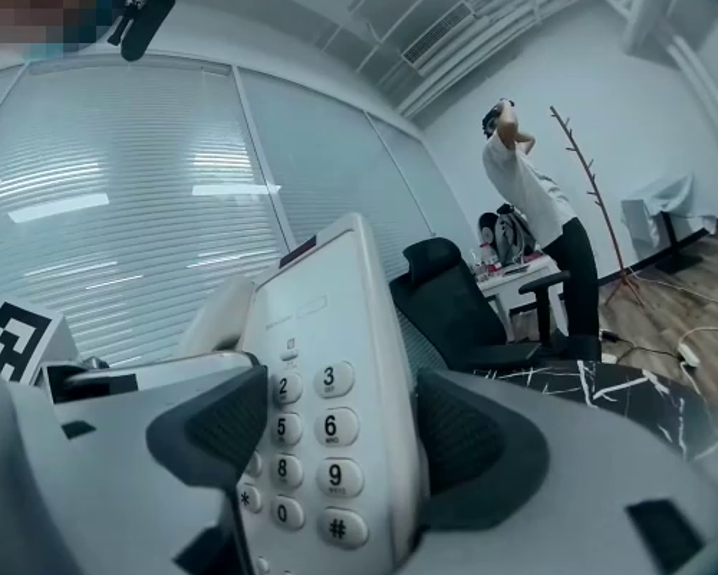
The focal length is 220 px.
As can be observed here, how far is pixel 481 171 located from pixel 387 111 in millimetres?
1189

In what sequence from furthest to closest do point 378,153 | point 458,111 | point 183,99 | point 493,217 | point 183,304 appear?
point 458,111 > point 493,217 > point 378,153 > point 183,99 > point 183,304

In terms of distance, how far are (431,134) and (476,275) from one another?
201.5 centimetres

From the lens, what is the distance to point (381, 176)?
48.65 inches

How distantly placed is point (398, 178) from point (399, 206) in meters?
0.276

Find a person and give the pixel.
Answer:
[534,212]

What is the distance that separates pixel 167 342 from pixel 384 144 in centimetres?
174.7

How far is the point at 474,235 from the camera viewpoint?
2.150 m

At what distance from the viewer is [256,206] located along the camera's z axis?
639 mm

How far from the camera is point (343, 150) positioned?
1070 mm

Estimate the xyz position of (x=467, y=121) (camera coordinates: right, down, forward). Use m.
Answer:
(1.285, -1.853, 1.925)

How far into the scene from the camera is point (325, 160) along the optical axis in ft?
3.075

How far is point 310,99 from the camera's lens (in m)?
1.036

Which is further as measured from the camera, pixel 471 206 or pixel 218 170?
pixel 471 206

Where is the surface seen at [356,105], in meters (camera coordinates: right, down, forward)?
(0.006, -1.421, 1.357)

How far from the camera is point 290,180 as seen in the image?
0.762 metres

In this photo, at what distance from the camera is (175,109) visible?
0.487m
